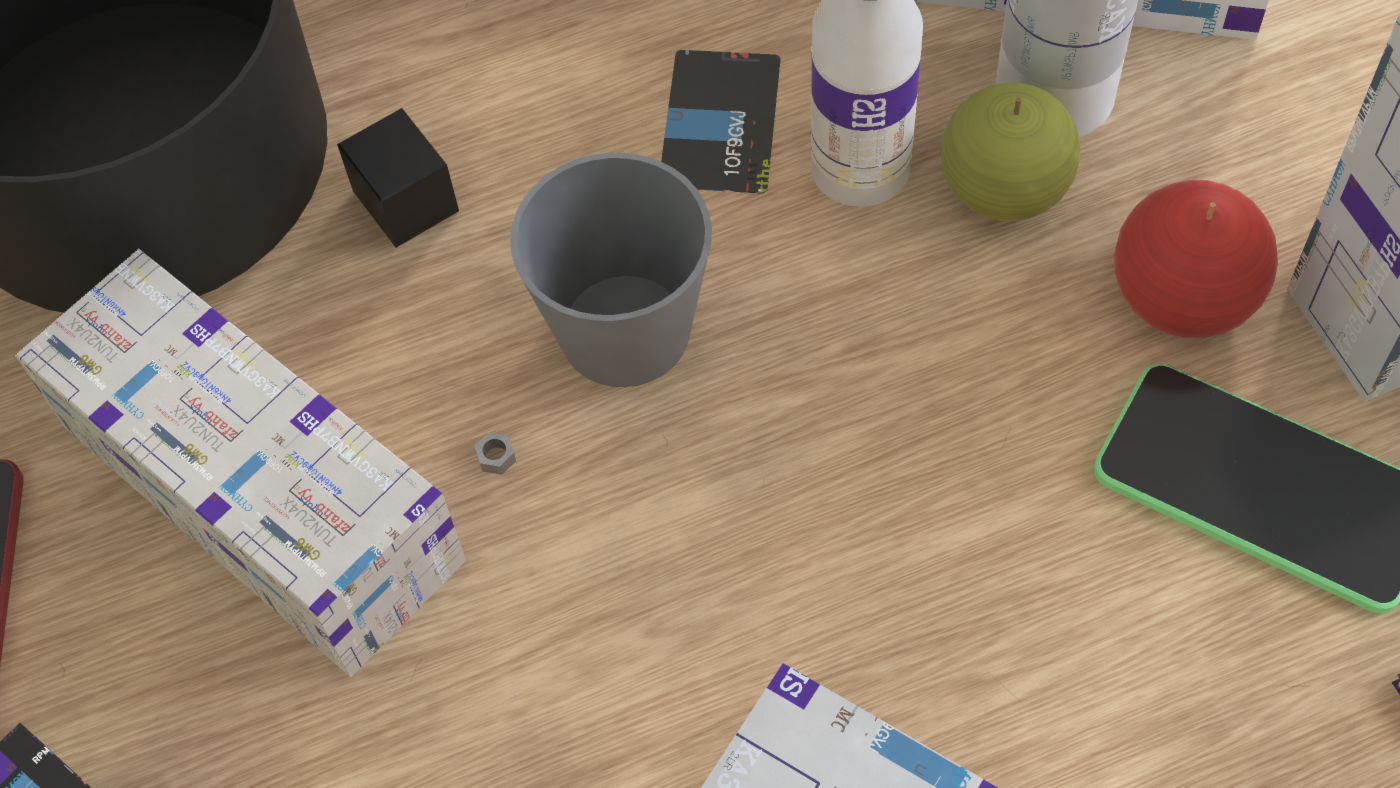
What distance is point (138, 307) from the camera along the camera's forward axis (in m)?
0.864

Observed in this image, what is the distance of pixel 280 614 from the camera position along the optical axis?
859mm

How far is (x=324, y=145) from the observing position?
98.3cm

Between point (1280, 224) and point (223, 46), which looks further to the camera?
point (223, 46)

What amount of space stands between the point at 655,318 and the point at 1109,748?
0.864ft

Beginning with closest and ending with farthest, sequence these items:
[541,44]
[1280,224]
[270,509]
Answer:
[270,509], [1280,224], [541,44]

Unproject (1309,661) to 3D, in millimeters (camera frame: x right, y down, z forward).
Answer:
(259, 114, 833)

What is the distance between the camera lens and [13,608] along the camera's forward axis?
87.1 centimetres

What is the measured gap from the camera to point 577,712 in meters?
0.836

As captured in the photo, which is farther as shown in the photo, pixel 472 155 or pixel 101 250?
pixel 472 155

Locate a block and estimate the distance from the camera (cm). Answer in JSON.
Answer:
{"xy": [398, 177], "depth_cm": 92.7}

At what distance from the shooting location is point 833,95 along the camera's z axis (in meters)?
0.890

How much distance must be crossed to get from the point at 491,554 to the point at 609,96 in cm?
25.8

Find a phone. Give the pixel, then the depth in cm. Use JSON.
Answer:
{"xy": [1259, 484], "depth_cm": 86.6}

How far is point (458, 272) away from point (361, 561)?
7.75 inches

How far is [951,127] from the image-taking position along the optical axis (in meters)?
0.922

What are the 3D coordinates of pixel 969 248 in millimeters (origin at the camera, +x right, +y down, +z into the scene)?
(129, -70, 943)

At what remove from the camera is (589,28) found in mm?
1019

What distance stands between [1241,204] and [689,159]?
26.8cm
